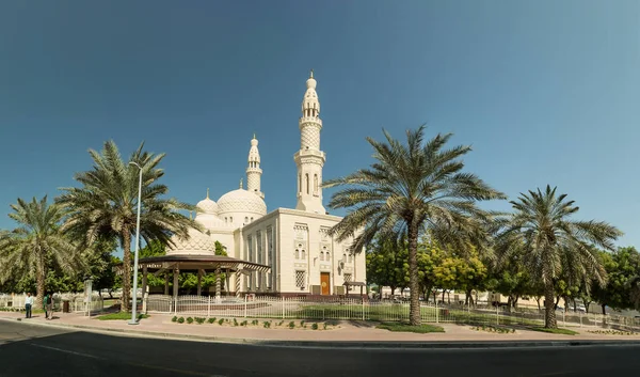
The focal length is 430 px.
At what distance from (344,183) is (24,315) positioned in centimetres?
2240

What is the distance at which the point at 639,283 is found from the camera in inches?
1352

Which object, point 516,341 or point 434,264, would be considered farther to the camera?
point 434,264

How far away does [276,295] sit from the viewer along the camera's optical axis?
44.4 metres

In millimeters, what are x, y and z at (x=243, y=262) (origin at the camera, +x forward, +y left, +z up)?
(31844, 5647, -5449)

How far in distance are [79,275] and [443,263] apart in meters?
38.6

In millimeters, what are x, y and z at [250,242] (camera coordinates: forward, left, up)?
(56188, 9128, -7107)

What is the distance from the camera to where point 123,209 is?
23.5 meters

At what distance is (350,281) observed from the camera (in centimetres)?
4944

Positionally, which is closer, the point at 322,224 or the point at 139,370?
the point at 139,370

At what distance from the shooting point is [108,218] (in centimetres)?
2345

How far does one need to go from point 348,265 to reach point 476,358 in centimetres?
3811

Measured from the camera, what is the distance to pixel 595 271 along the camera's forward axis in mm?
21906

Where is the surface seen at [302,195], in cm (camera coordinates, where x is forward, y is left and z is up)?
(5200, 213, -90)

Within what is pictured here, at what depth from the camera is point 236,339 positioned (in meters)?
14.9

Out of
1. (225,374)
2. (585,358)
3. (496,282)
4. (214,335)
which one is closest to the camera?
(225,374)

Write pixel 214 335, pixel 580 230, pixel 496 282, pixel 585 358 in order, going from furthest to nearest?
1. pixel 496 282
2. pixel 580 230
3. pixel 214 335
4. pixel 585 358

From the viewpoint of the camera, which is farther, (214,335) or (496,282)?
(496,282)

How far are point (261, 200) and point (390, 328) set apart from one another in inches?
2047

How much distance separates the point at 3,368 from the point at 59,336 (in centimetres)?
703

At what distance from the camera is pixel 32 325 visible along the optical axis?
816 inches

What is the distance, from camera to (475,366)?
10484mm

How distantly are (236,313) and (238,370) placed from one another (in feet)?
50.3
